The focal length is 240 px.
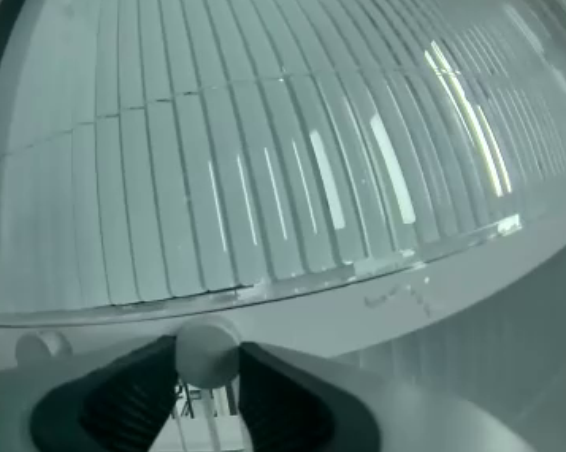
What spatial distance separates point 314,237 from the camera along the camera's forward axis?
0.496ft

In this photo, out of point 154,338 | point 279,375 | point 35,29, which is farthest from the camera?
point 35,29

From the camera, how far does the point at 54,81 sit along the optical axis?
124mm

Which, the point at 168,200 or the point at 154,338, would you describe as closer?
the point at 154,338

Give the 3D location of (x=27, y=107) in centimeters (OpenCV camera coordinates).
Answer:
(-21.2, -10.8, 11.7)

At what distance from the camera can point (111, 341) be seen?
92mm

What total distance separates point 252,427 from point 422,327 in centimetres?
10.2

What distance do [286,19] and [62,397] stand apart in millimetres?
272

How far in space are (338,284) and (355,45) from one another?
0.195 m

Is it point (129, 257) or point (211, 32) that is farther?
point (211, 32)

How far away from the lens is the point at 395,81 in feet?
0.605

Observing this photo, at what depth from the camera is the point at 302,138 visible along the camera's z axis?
6.23 inches

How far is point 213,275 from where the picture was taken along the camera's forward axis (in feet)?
0.439

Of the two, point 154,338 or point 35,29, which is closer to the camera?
point 154,338

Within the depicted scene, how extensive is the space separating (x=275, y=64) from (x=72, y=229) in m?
0.191

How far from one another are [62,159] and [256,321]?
0.565 feet

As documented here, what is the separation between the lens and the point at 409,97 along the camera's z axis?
184 mm

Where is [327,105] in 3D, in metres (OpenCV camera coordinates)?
(0.035, -0.085, 0.166)

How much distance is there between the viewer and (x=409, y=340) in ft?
0.489

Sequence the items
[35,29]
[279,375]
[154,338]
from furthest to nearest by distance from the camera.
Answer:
1. [35,29]
2. [154,338]
3. [279,375]

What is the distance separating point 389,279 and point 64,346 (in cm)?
17.2

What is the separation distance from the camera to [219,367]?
103 millimetres

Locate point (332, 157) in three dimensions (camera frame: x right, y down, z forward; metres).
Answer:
(0.034, -0.045, 0.163)
